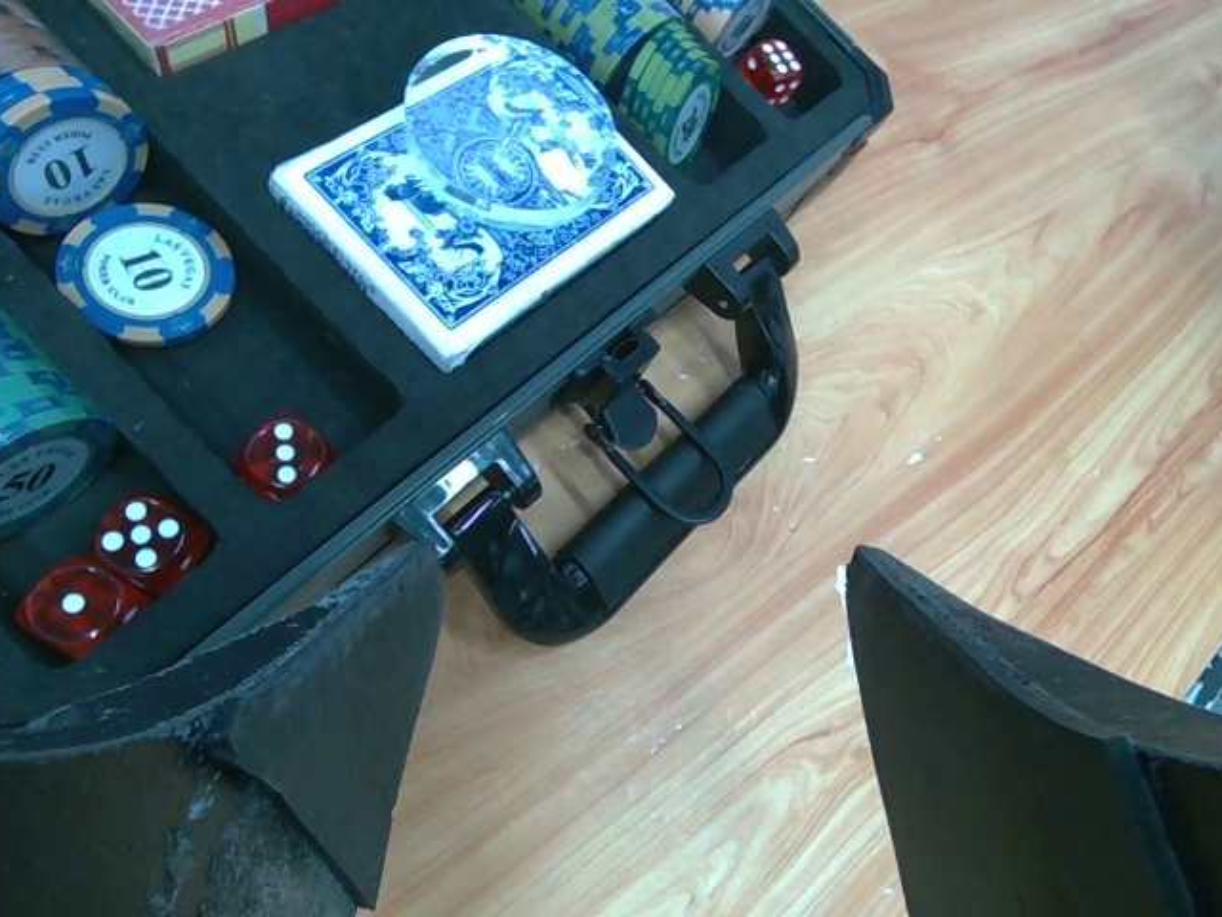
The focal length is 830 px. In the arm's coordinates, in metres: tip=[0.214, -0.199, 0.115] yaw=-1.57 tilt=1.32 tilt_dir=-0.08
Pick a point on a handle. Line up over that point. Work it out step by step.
Handle: pixel (560, 597)
Where the gripper would land: (535, 663)
Offset right in the image ≈ 0.001 m
Offset up in the image ≈ 0.014 m
Image right, in the arm's axes = (cos(yaw), sin(yaw)) = (cos(-1.57), sin(-1.57)) = (0.001, -1.000)
Image up, in the arm's axes = (-sin(yaw), cos(yaw)) = (1.000, 0.001)
Move = offset right × image right + offset up × image up = 0.001 × (0.001, -1.000) + 0.014 × (1.000, 0.001) = (0.014, -0.001) m
Target = tip + move = (0.214, -0.199) + (0.014, -0.001) = (0.228, -0.200) m
Distance to move = √(0.014² + (-0.001)²) = 0.014 m
Lined up already (within 0.02 m)? 0.014 < 0.02, so yes
